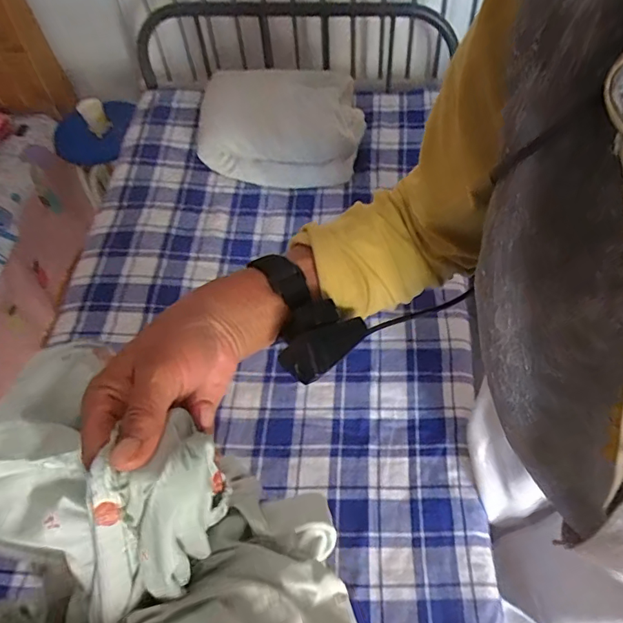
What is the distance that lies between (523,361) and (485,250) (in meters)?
0.076

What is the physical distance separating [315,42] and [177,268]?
0.849 m

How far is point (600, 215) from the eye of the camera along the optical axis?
21.3 centimetres

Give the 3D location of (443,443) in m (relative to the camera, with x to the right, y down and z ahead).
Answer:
(0.239, 0.239, 0.840)

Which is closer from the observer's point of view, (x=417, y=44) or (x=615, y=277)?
(x=615, y=277)

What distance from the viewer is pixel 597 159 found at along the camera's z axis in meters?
0.201

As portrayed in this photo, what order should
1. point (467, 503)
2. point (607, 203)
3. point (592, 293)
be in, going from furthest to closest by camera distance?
point (467, 503)
point (592, 293)
point (607, 203)

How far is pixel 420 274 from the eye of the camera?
1.363ft

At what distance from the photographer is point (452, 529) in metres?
0.755

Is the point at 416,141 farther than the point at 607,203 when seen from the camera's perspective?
Yes

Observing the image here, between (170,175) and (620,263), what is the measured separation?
1237 mm

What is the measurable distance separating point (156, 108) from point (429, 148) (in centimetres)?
132.2

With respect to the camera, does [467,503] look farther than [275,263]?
Yes

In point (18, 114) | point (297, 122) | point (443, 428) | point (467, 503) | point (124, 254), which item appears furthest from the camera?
point (18, 114)

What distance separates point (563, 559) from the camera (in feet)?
2.343

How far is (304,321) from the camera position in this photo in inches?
13.03

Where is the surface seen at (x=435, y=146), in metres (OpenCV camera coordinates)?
(0.086, -0.113, 0.328)

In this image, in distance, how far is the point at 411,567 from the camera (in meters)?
0.732

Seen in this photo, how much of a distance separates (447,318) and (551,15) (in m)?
0.813

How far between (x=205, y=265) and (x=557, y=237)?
3.265 ft

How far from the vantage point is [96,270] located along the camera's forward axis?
3.694ft

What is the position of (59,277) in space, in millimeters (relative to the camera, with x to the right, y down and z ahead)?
(-831, -110, 1628)

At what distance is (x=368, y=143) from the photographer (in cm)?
131.3
